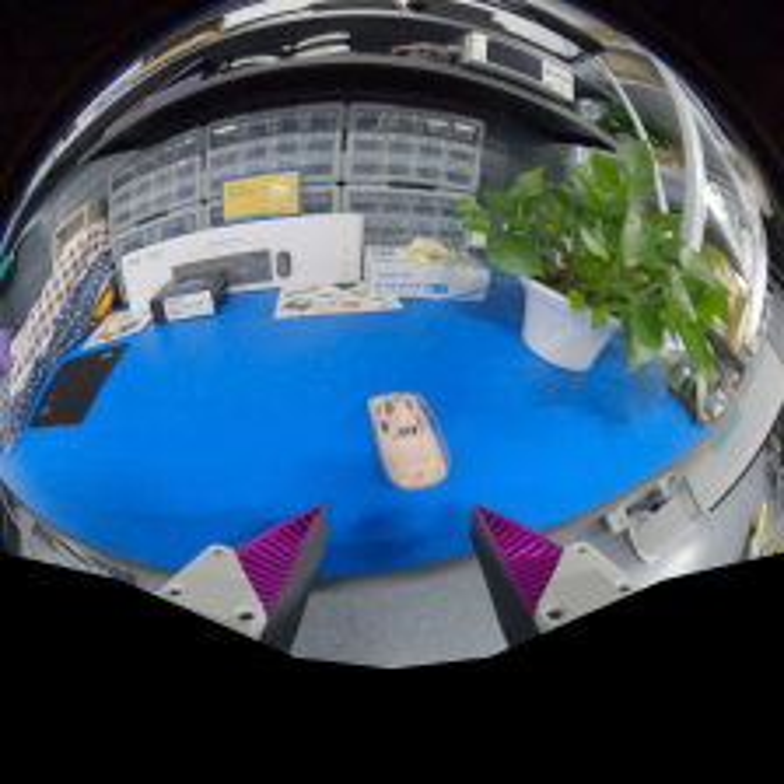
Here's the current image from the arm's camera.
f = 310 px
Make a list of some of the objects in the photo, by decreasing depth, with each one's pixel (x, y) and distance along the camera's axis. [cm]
1. clear plastic drawer cabinet: [390, 215]; 55.9 cm
2. sticker sheet: [337, 299]; 51.4 cm
3. white keyboard box: [313, 250]; 51.4 cm
4. white and blue box: [386, 274]; 50.2 cm
5. clear plastic drawer cabinet: [386, 141]; 44.7 cm
6. small black box: [201, 295]; 43.1 cm
7. yellow card: [271, 194]; 42.6 cm
8. beige toy car: [414, 453]; 25.3 cm

